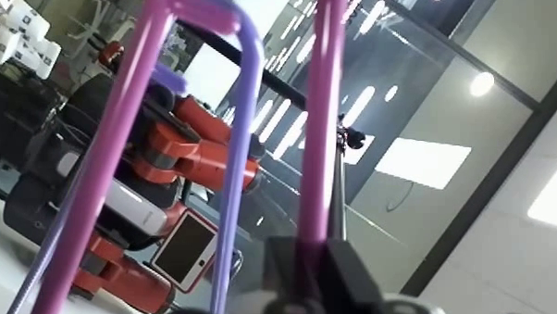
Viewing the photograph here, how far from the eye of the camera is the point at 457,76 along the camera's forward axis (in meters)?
4.006

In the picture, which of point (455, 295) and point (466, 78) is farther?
point (466, 78)

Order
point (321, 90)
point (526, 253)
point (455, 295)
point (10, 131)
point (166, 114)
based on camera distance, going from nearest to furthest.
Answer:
point (321, 90) < point (10, 131) < point (166, 114) < point (526, 253) < point (455, 295)

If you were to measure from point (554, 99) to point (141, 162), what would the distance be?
86.52 inches

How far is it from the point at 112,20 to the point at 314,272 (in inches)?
194.94

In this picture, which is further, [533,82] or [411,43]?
[411,43]

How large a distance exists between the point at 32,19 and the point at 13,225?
0.857 meters

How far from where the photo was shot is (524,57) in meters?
3.760

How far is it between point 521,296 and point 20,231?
1.936m

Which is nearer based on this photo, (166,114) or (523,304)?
(166,114)

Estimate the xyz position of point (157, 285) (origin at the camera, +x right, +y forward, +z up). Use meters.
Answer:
(-0.452, 2.480, -0.481)

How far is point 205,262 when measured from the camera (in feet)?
8.318

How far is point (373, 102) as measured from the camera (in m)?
4.135

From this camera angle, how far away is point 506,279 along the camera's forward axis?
2.923m

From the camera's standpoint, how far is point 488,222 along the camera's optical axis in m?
3.415

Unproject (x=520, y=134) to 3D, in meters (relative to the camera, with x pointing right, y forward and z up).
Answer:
(1.180, 3.567, 0.101)

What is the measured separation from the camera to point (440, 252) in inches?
140.90

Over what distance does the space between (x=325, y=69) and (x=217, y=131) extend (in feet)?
8.048

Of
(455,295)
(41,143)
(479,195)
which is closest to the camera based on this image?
(41,143)

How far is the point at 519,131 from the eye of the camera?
356.6 cm

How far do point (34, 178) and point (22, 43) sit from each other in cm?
59.8

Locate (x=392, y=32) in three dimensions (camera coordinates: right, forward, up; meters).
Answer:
(0.642, 4.103, 0.708)

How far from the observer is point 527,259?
113.68 inches
